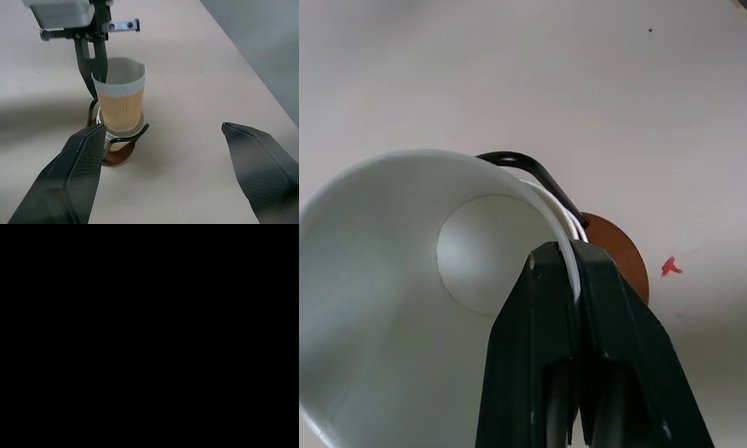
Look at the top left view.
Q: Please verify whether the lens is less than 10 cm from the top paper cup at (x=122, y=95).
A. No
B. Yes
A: A.
